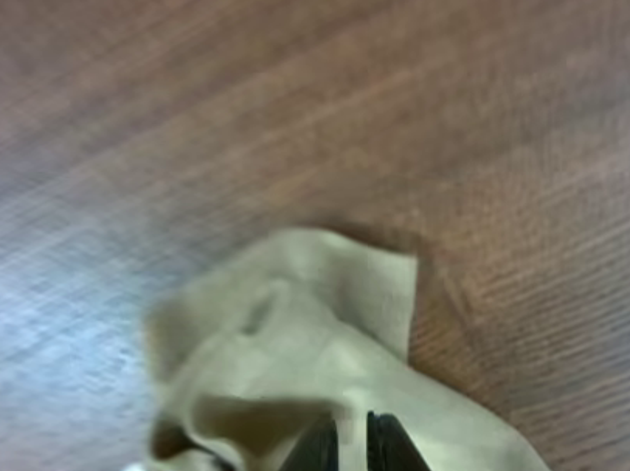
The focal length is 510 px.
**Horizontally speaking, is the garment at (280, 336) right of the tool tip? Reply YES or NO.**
NO

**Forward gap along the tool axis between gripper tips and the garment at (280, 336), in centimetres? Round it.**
About 3 centimetres along the axis.

